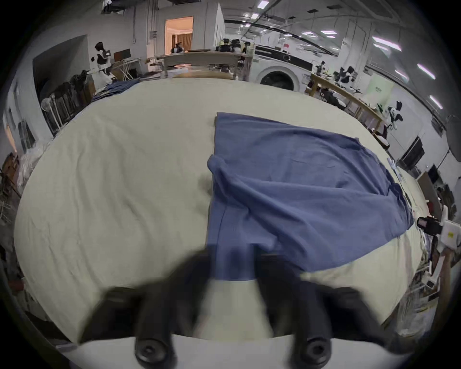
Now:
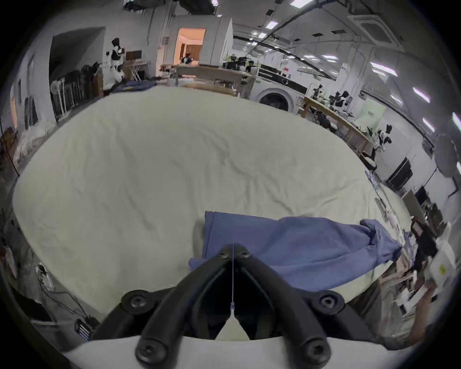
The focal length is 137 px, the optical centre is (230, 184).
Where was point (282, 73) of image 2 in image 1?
[281, 50]
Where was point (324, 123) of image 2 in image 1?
[331, 101]
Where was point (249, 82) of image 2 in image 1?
[247, 63]
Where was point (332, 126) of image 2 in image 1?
[340, 103]
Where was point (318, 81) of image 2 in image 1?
[320, 58]
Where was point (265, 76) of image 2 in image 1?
[264, 53]
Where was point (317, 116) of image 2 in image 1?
[323, 94]
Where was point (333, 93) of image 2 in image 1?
[337, 69]
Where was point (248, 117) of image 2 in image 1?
[247, 103]
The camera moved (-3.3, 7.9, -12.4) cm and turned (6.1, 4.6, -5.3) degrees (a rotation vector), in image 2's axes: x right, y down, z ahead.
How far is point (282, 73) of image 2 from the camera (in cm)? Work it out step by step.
In image 1: (281, 50)
Lens distortion: too large to triangulate
Depth by eye ≈ 130.0 cm
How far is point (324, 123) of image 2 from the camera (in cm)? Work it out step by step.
In image 1: (331, 101)
Lens distortion: too large to triangulate
Depth by eye ≈ 329.2 cm
